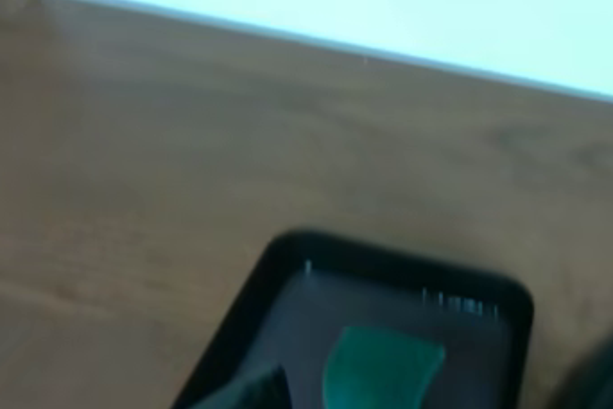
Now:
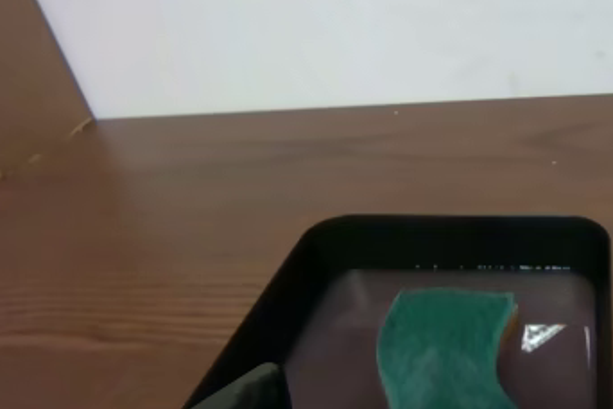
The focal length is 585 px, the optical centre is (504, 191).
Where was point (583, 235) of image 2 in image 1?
[511, 292]
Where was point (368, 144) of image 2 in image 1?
[332, 101]
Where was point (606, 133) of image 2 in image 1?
[560, 144]
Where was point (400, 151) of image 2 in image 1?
[363, 119]
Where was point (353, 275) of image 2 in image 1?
[309, 267]
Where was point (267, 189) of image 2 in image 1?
[228, 140]
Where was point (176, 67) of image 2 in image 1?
out of view
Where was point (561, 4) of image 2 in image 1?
[549, 5]
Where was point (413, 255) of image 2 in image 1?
[363, 269]
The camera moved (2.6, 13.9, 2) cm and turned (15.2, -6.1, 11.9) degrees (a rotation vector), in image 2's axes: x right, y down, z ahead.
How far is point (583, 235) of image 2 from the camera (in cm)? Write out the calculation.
In image 1: (511, 292)
Lens distortion: small
With the camera's turn undone = (511, 292) rotated by (-15.2, 6.1, -11.9) degrees = (617, 454)
Parallax in y = 454 - 235 = 219 px
Pixels from centre = 454 - 191 = 263 px
Depth = (focal length * move down - pixels from centre * move ahead) / parallax = (585 * 13.9 - 263 * 2) / 219 = (8131.5 - 526) / 219 = 7605.5 / 219 = 34.7 cm
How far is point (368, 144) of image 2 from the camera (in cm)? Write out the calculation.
In image 1: (332, 101)
Lens distortion: small
With the camera's turn undone = (332, 101) rotated by (-15.2, 6.1, -11.9) degrees = (399, 287)
Parallax in y = 287 - 144 = 143 px
Pixels from centre = 287 - 191 = 96 px
Depth = (focal length * move down - pixels from centre * move ahead) / parallax = (585 * 13.9 - 96 * 2) / 143 = (8131.5 - 192) / 143 = 7939.5 / 143 = 55.5 cm
